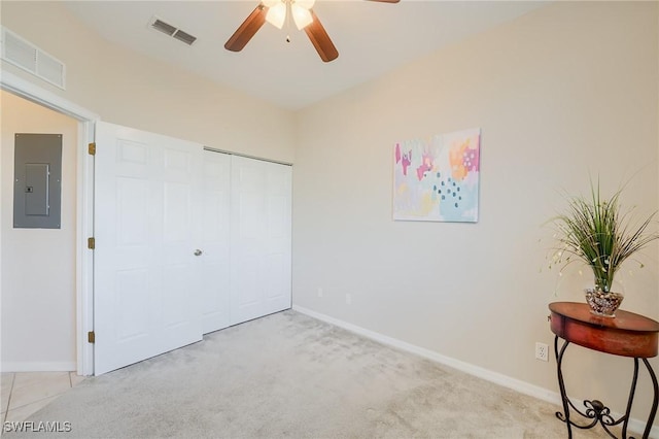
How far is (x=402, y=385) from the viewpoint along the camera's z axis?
226cm

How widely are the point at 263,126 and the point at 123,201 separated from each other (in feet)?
6.20

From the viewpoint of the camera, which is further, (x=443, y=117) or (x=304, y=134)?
(x=304, y=134)

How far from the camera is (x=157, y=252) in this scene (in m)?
2.73

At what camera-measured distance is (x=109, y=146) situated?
2439 mm

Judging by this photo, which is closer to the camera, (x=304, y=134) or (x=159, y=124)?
(x=159, y=124)

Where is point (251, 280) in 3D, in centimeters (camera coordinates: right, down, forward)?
(-101, 80, 370)

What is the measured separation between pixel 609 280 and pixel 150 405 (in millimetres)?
3056

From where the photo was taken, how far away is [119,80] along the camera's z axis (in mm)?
2574

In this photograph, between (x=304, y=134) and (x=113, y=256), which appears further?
(x=304, y=134)

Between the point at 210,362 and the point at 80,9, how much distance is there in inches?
119

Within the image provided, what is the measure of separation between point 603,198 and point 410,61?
1.99 metres

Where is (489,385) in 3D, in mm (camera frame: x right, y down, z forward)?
(1284, 1334, 2281)

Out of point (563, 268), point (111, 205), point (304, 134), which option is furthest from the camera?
point (304, 134)

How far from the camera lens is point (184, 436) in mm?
1737

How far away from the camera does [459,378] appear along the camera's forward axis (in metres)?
2.38

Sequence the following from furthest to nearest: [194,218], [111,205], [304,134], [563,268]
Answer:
[304,134] → [194,218] → [111,205] → [563,268]

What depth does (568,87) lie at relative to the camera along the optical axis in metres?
2.02

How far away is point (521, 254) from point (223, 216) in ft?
9.92

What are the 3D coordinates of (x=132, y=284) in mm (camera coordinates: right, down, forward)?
(-1789, 593, 2580)

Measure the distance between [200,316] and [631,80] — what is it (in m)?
4.05

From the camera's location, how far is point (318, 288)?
3787 millimetres

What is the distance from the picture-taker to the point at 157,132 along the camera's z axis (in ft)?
9.23
